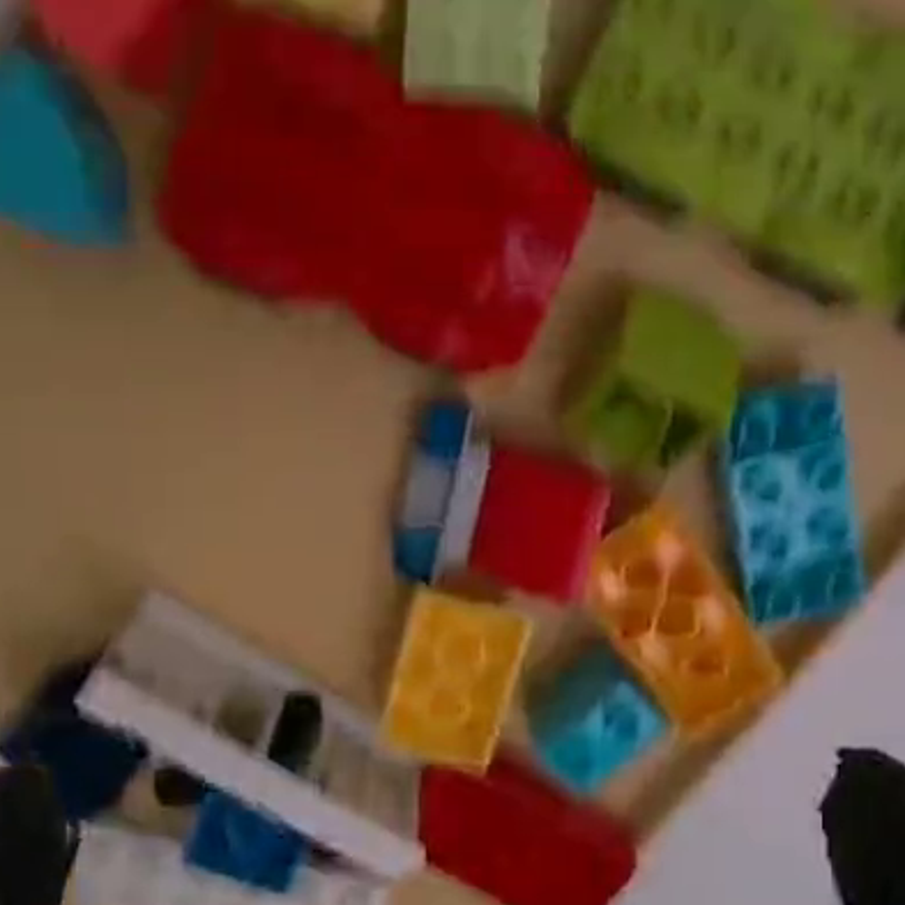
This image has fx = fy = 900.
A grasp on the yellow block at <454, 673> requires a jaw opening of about 3 centimeters.
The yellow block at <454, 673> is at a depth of 24 centimeters.
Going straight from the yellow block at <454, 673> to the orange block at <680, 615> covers 6 centimeters.
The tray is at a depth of 25 centimeters.
